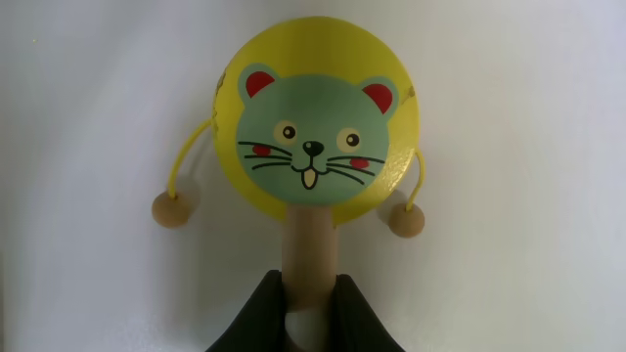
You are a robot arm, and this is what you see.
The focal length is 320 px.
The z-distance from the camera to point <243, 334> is 2.6 in.
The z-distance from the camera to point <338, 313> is 3.0 in.
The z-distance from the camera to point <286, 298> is 3.3 in.
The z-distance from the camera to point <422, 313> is 4.6 in.
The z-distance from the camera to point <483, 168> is 4.8 in.
